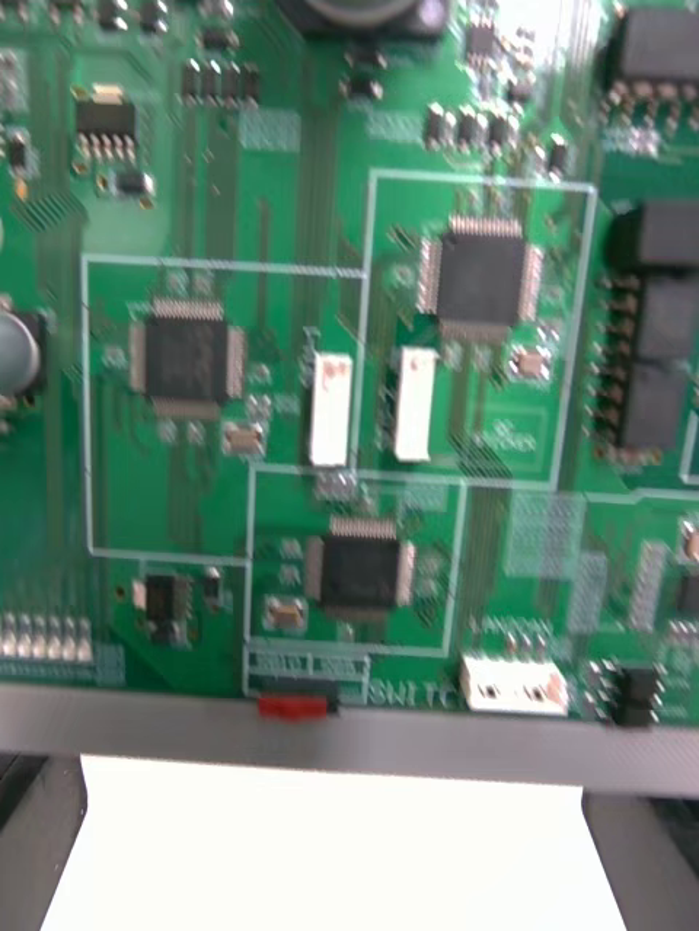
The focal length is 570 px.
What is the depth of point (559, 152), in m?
0.062
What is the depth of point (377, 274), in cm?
6.5
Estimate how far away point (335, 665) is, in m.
0.075
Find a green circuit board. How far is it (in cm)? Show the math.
Pixel: (299, 354)
Opposite edges: (349, 34), (349, 704)
Size in pixels = 704 - 34 = 670 px
True size ≈ 7.9 cm
Depth = focal length * true size / size in pixels = 570 * 7.9 / 670 = 6.7 cm
